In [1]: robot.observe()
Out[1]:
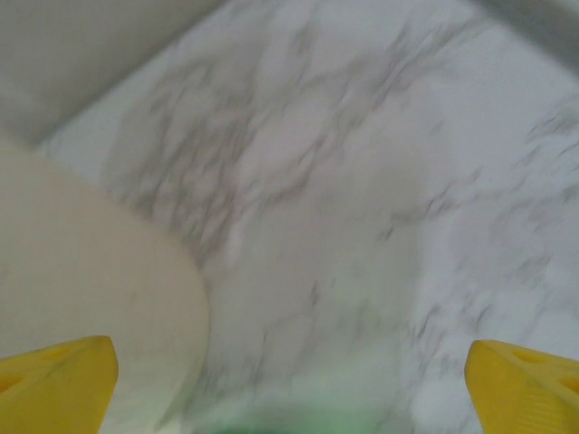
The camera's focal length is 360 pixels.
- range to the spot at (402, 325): 10.4 in
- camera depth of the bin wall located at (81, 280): 7.2 in
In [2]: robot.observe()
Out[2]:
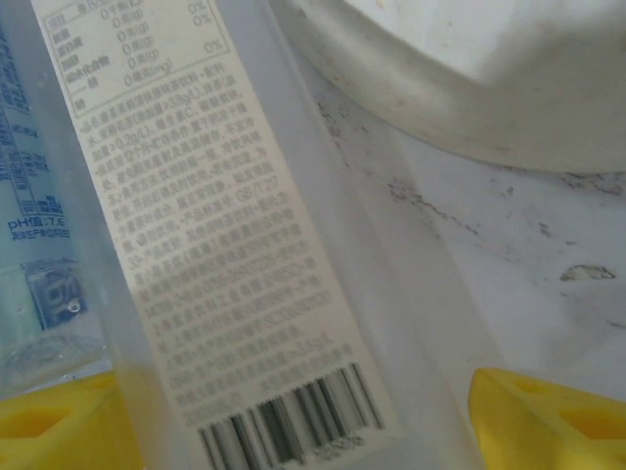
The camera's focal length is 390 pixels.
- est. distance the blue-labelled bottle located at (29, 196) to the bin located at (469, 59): 4.1 in
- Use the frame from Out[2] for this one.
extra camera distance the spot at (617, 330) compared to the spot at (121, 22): 1.4 in
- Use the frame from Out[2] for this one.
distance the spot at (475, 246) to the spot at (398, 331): 1.4 in
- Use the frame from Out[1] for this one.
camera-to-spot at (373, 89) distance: 13.0 in
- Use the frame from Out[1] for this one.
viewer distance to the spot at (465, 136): 11.5 in
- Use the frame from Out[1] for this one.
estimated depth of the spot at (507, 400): 3.0 in
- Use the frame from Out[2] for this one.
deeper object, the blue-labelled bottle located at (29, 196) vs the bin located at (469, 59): the blue-labelled bottle
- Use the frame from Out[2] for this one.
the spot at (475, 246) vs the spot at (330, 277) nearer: the spot at (330, 277)
